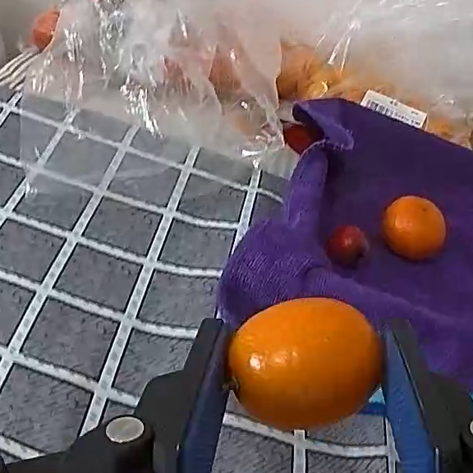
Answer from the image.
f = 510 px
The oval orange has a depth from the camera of ten centimetres.
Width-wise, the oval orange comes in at three centimetres.
